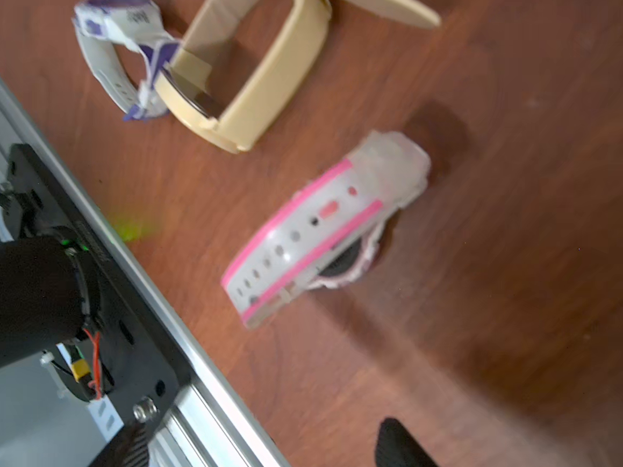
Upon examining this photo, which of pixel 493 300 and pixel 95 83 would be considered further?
pixel 95 83

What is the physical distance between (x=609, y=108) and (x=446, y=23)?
4.2 centimetres

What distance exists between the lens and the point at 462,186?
107mm

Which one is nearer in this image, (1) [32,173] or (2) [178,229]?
(2) [178,229]

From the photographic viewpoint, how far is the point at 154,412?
0.599 ft

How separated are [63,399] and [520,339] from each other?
0.976 ft

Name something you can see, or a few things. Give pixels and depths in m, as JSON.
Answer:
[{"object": "table", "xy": [575, 144], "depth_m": 0.096}]

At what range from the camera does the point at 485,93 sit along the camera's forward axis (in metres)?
0.102

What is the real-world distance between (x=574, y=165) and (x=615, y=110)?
0.041ft

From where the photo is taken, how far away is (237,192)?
14.3cm

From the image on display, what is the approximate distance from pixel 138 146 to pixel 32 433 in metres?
0.289

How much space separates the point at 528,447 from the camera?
11.0 cm

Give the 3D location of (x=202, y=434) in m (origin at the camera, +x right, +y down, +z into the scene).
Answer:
(-0.057, 0.096, 0.179)

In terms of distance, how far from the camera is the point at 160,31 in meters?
0.139

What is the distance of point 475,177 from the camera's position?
10.5cm

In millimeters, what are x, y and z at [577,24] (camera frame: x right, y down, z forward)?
(59, -44, 92)

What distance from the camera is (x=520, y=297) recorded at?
0.106 m

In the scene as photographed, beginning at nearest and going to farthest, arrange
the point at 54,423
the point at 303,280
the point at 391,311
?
the point at 303,280 < the point at 391,311 < the point at 54,423
